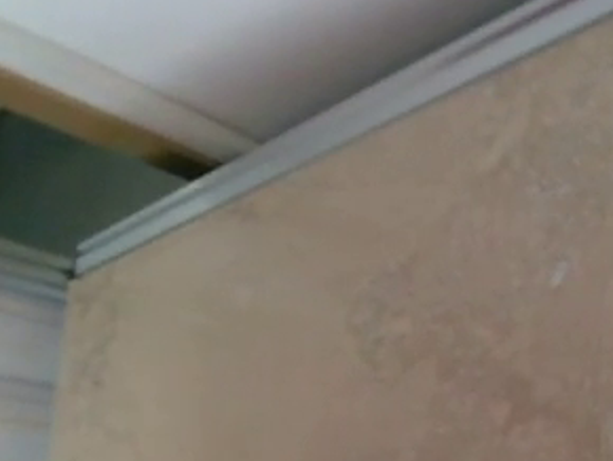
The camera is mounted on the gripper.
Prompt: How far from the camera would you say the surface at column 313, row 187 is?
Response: 68.5 cm

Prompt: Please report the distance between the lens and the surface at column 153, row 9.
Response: 69.2 cm

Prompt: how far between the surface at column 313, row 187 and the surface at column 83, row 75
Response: 25.2 cm

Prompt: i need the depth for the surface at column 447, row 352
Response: 52.7 cm

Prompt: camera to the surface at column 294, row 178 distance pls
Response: 70.6 cm

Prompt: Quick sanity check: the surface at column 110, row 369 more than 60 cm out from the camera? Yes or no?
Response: yes

